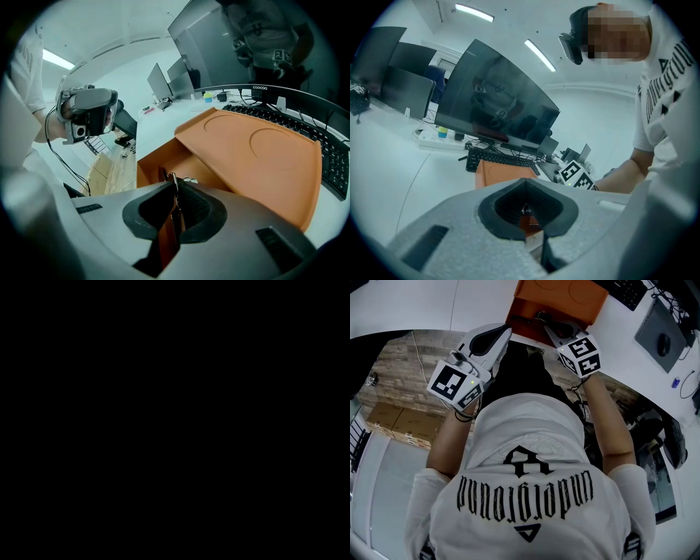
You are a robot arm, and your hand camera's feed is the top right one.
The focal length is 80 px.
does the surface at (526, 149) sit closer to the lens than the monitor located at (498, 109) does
No.
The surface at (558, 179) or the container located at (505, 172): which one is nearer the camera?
The surface at (558, 179) is closest.
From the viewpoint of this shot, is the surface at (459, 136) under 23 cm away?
No.
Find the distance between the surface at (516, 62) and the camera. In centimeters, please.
268.6 cm from the camera.
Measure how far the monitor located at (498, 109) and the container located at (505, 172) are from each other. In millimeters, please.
My estimate is 274 mm.
